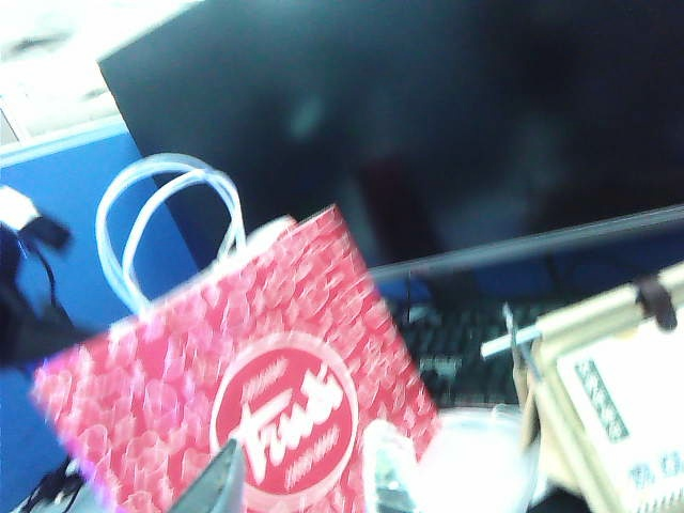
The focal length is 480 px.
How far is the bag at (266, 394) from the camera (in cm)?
36.8
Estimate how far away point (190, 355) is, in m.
0.35
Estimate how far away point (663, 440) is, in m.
0.33
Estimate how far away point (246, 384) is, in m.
0.37
